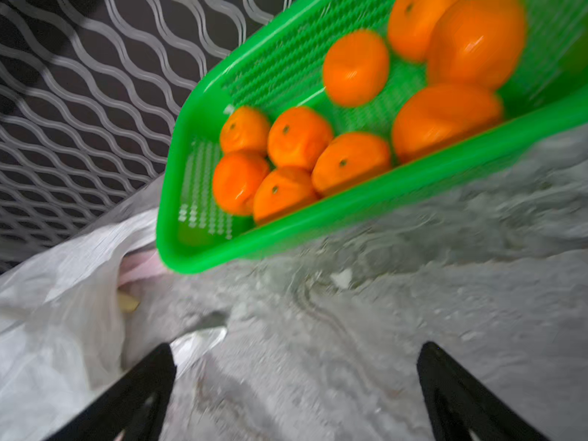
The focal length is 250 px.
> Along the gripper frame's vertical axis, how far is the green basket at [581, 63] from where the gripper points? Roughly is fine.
10 cm up
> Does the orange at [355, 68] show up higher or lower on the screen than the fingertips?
higher
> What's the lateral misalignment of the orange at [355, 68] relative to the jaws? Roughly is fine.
6 cm right
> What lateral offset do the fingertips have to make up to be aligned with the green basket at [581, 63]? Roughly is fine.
17 cm right
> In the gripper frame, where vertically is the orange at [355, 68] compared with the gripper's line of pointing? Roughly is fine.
10 cm up
